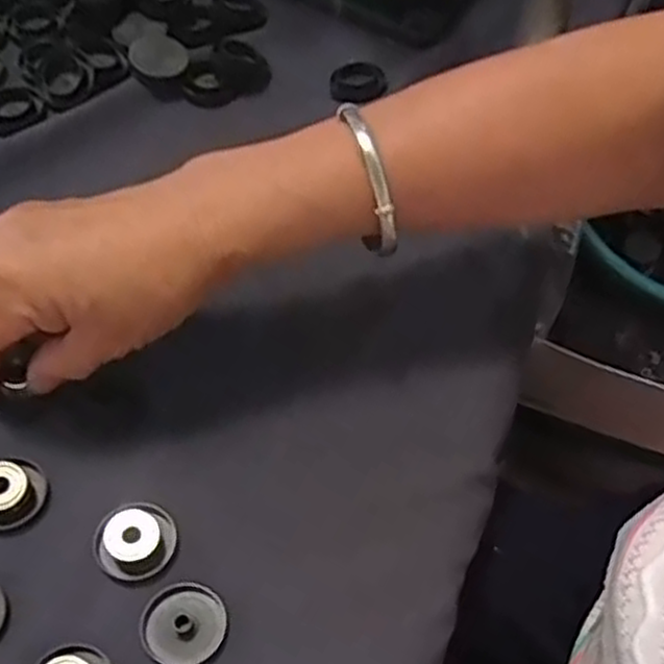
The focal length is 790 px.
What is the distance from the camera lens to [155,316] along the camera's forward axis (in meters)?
0.33

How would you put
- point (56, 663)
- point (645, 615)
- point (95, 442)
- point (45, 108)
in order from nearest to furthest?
point (645, 615), point (56, 663), point (95, 442), point (45, 108)

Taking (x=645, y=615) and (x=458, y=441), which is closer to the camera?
(x=645, y=615)

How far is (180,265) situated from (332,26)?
0.904 ft

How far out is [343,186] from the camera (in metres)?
0.32

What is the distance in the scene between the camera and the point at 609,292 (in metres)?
0.75

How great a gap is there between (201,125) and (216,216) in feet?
0.61

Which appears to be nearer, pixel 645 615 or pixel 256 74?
pixel 645 615

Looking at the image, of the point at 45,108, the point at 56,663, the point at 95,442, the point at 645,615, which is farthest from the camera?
the point at 45,108

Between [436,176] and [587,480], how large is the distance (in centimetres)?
70.0

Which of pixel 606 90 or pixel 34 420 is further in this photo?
pixel 34 420

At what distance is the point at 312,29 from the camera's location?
0.53m

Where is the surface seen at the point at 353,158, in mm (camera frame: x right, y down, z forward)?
(9, -66, 322)

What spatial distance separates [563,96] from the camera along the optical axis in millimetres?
320

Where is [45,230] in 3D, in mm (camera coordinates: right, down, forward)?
(-108, -37, 315)

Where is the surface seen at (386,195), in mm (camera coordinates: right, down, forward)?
(22, -53, 323)

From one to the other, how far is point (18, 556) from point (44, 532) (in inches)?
0.55

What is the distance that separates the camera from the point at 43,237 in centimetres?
31.4

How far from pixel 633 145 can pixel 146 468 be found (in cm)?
24.4

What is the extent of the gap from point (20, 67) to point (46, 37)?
3.0 cm

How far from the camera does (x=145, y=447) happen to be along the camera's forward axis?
0.36m

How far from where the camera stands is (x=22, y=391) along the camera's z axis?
367mm

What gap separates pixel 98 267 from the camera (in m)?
0.31
